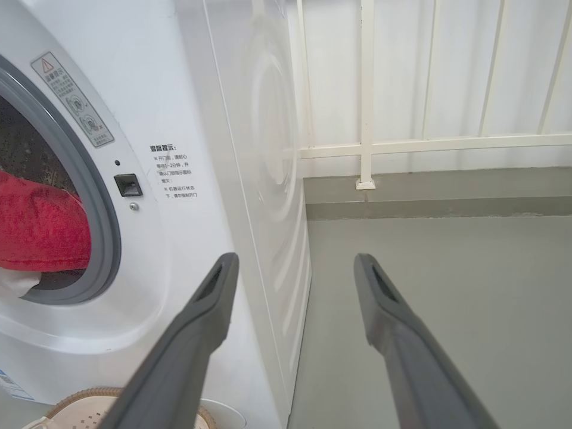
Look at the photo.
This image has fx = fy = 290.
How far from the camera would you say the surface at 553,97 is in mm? Roughly 927 mm
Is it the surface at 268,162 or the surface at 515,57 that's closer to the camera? The surface at 268,162
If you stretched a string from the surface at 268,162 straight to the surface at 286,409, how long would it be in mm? Roughly 389 mm
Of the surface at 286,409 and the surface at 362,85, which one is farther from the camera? The surface at 362,85
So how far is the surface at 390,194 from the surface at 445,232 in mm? Roughly 229 mm
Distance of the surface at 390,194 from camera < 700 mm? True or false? False
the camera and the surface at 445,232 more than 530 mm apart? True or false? True
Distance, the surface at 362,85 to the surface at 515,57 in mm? Roughly 501 mm
